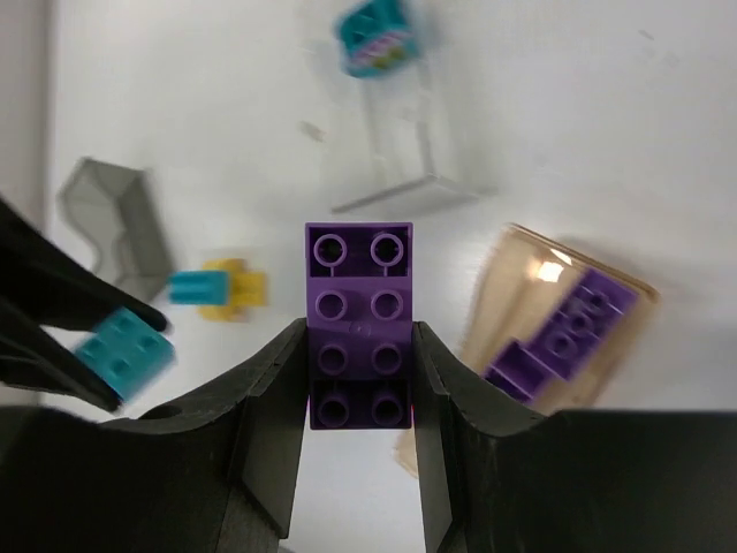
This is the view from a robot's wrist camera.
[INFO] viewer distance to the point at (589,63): 0.278 metres
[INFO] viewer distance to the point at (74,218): 0.529 metres
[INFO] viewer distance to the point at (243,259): 0.448 metres
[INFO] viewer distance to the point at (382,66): 0.350 metres
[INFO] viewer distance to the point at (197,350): 0.488 metres
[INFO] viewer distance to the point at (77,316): 0.214 metres
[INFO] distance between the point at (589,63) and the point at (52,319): 0.330 metres
